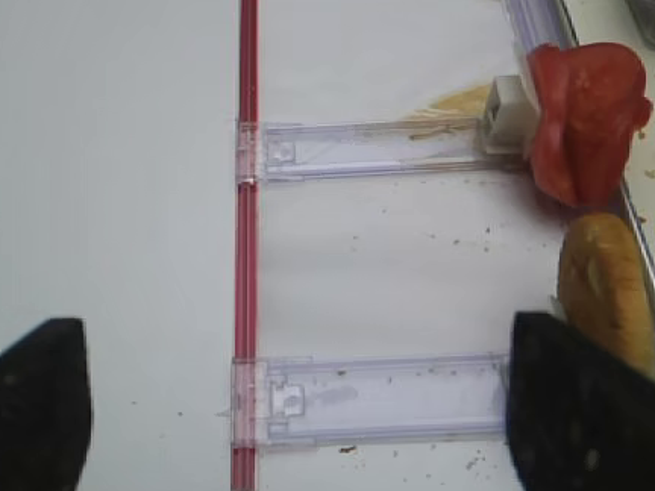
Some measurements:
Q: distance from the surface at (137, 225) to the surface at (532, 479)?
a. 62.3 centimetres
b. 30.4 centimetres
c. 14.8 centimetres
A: b
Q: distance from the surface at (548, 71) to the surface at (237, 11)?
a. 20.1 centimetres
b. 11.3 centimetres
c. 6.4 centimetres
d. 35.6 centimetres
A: a
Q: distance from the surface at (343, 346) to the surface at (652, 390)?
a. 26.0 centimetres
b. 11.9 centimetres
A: a
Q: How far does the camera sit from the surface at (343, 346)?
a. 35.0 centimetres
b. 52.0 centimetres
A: a
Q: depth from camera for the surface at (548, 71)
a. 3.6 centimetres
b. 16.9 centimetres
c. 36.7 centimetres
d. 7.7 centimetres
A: c
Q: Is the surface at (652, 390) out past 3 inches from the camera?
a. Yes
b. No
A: a
